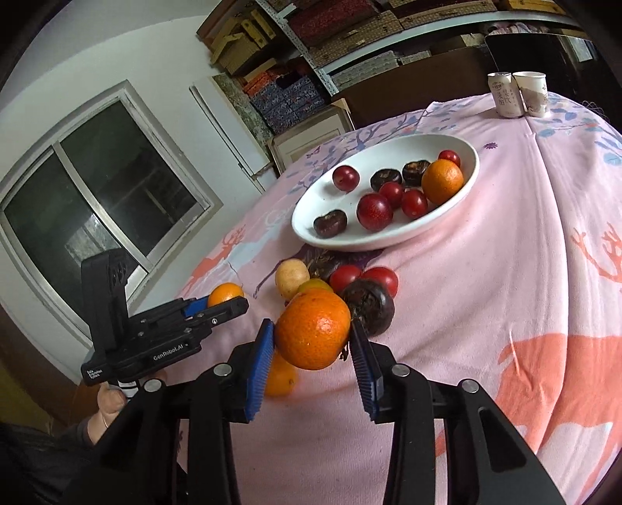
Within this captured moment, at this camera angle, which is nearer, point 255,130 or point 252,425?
point 252,425

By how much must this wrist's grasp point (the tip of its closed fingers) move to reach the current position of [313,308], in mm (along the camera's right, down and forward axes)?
(-1, -16, -19)

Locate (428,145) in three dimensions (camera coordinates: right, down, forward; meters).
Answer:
(0.173, -0.178, 0.294)

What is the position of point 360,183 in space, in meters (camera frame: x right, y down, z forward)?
(0.073, -0.126, 0.350)

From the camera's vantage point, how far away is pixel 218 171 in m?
1.368

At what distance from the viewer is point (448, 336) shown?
135mm

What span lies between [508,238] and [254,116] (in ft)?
5.949

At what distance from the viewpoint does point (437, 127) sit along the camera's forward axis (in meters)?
0.388

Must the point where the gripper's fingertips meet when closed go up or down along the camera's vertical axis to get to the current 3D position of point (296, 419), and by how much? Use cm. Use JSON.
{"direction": "down", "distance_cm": 7.5}

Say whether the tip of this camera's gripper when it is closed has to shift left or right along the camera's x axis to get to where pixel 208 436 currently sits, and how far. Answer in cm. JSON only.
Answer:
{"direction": "left", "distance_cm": 2.8}

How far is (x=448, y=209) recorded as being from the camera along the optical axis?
174 millimetres

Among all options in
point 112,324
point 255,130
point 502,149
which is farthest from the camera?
point 255,130

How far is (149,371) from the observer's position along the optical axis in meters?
0.141

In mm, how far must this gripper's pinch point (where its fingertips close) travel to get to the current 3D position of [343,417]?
65

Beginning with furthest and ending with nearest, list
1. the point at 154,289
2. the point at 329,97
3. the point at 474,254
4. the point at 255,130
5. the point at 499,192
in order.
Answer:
the point at 255,130, the point at 329,97, the point at 154,289, the point at 499,192, the point at 474,254

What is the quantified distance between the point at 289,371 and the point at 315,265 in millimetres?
111

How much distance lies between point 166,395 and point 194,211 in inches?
60.07

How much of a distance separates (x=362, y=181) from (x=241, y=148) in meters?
1.408

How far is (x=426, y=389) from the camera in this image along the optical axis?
0.206 feet

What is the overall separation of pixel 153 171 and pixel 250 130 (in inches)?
29.06

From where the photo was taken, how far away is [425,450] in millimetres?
40

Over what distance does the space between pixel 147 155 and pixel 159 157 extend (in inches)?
3.33

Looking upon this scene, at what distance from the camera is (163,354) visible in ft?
0.477

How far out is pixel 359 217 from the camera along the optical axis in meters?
0.244

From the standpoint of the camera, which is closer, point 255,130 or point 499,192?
point 499,192

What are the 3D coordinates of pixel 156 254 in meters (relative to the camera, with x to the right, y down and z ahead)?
(-0.911, -0.061, 1.180)

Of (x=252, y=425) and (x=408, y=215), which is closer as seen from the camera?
(x=252, y=425)
